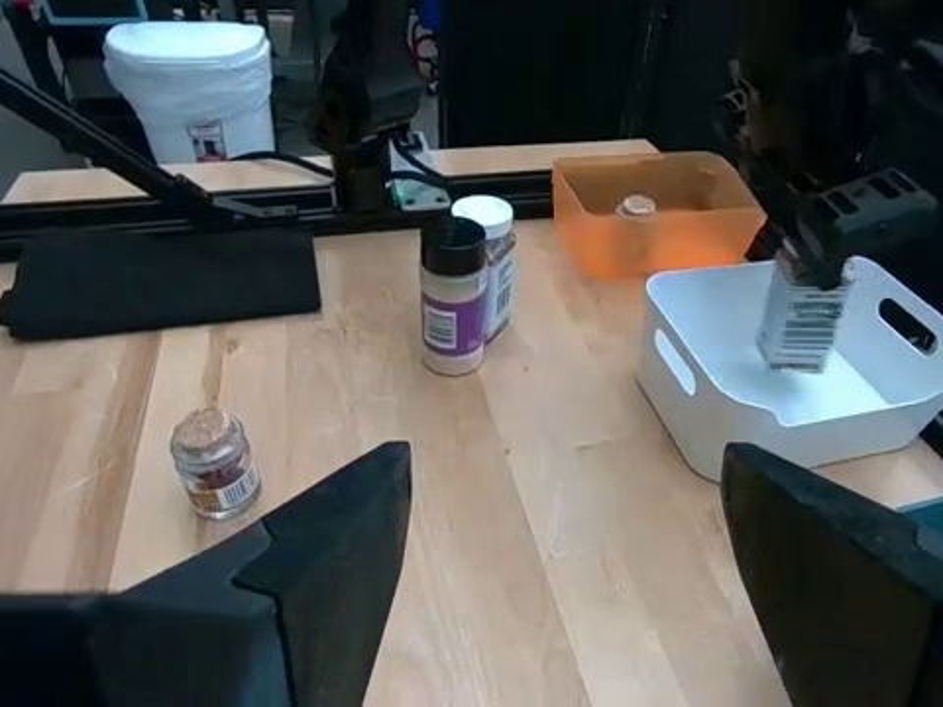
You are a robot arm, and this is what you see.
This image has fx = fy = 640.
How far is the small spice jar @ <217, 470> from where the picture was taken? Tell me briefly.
34.7 cm.
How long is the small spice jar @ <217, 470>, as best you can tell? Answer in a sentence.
It's 6.5 cm long.
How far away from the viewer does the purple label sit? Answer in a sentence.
I'd estimate 45.0 cm.
